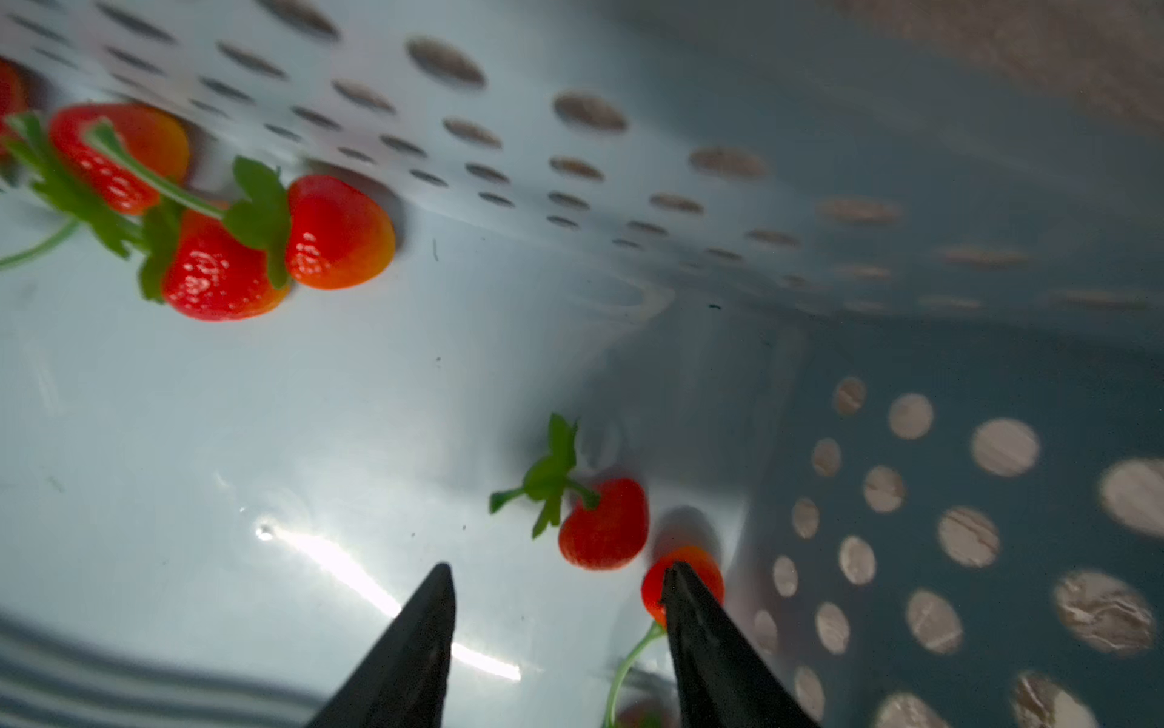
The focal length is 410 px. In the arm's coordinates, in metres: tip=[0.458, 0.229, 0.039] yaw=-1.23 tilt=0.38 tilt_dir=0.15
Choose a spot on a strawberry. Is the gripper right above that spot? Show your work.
Strawberry: pixel (604, 534)
Spot straight below the gripper: (563, 540)
Gap right in the picture ≈ 0.011 m
Gap up in the picture ≈ 0.002 m
Picture right, in the arm's axes = (cos(yaw), sin(yaw)) = (cos(-1.23), sin(-1.23)) = (0.334, -0.942)
Picture up, in the arm's axes = (-sin(yaw), cos(yaw)) = (0.942, 0.334)
Move = gap right * picture right + gap up * picture up = 0.011 * (0.334, -0.942) + 0.002 * (0.942, 0.334) = (0.006, -0.010) m
New position = tip + move = (0.458, 0.229) + (0.006, -0.010) = (0.464, 0.219) m
Length of the move = sqrt(0.006^2 + (-0.010)^2) = 0.012 m
Lined up (within 0.02 m)? 0.012 < 0.02, so yes
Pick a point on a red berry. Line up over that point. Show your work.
Red berry: pixel (216, 286)
Spot straight below the gripper: (563, 540)
Gap right in the picture ≈ -0.080 m
Gap up in the picture ≈ 0.065 m
Picture right, in the arm's axes = (cos(yaw), sin(yaw)) = (cos(-1.23), sin(-1.23)) = (0.334, -0.942)
Picture up, in the arm's axes = (-sin(yaw), cos(yaw)) = (0.942, 0.334)
Move = gap right * picture right + gap up * picture up = -0.080 * (0.334, -0.942) + 0.065 * (0.942, 0.334) = (0.035, 0.097) m
New position = tip + move = (0.458, 0.229) + (0.035, 0.097) = (0.493, 0.326) m
Length of the move = sqrt(0.035^2 + 0.097^2) = 0.103 m
Lined up to begin with (within 0.02 m)? 0.103 >= 0.02, so no
